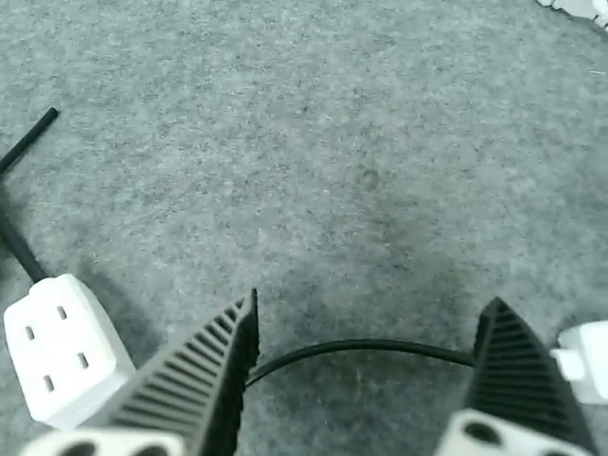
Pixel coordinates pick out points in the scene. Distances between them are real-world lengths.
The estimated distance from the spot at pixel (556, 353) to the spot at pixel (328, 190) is 4.5 inches.
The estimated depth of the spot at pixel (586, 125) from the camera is 8.8 inches.
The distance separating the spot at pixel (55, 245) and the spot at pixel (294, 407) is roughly 4.8 inches.
